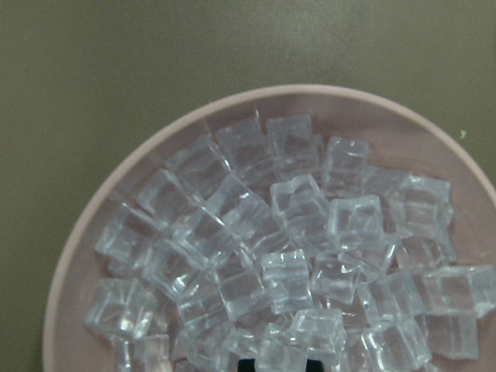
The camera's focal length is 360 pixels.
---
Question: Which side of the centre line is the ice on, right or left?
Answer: right

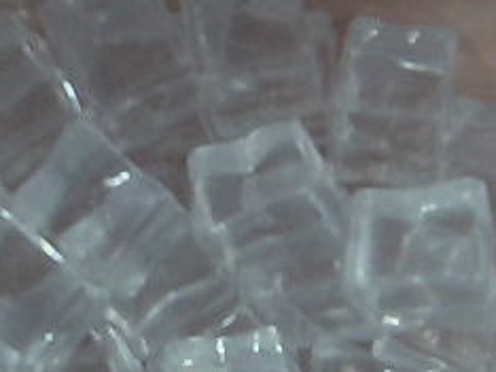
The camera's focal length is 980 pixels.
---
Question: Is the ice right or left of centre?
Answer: right

